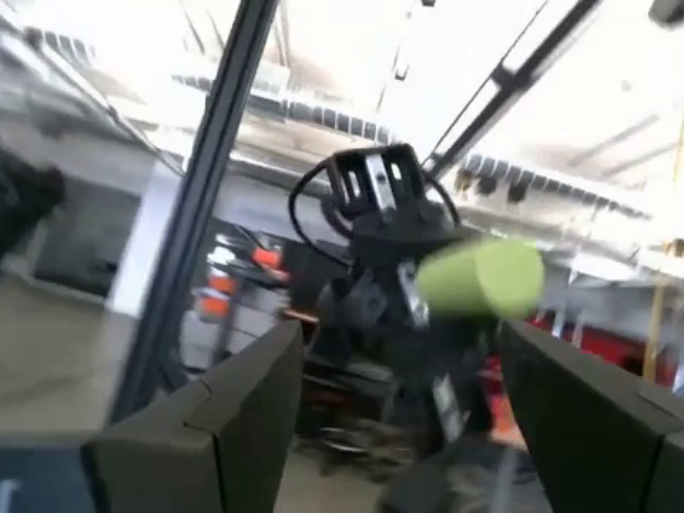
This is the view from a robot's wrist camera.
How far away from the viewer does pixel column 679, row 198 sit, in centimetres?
390.2 centimetres

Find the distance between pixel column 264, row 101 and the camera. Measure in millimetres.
3887 millimetres

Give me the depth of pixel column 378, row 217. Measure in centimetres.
25.9 centimetres

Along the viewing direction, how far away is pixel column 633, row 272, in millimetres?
4549 millimetres

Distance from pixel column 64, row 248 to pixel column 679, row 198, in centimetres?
591.1 centimetres

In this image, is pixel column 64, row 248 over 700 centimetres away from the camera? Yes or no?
no

